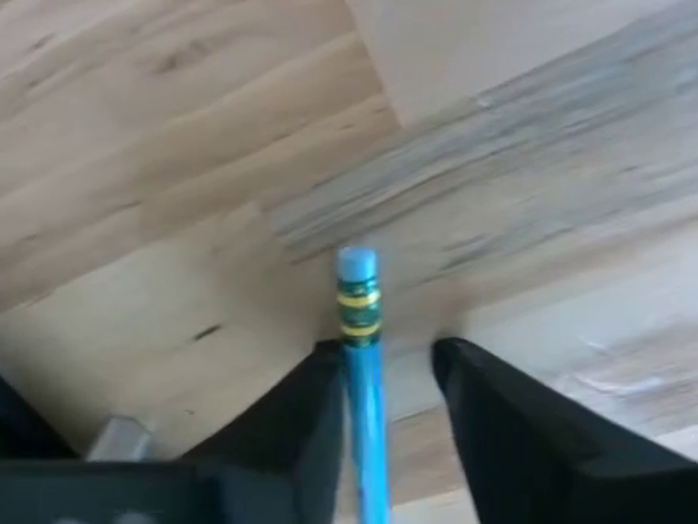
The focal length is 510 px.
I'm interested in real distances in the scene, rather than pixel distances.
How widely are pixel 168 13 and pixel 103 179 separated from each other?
0.027m

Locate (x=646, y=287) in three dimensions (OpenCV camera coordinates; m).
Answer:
(0.052, 0.004, 0.089)

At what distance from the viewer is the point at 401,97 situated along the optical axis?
7.5 centimetres

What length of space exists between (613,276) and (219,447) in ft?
0.230

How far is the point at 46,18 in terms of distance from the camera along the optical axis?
70 mm

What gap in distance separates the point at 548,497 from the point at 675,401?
0.055 meters

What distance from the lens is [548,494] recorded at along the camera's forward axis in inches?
2.50

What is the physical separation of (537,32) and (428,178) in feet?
0.082

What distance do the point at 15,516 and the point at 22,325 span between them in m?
0.068

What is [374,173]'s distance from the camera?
80 mm

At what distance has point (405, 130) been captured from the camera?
0.077 m

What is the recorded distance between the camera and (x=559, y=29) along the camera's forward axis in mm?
71

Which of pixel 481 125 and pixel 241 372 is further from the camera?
pixel 241 372

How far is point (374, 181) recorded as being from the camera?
81 millimetres

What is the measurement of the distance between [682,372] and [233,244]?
3.46 inches

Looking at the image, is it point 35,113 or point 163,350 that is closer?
point 35,113

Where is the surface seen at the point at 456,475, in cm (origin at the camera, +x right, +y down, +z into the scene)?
(2.4, 4.7, 11.2)

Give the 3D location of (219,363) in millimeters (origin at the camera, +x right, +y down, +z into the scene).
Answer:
(-25, 19, 98)

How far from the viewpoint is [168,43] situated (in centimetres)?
7.1

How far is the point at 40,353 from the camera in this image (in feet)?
0.316
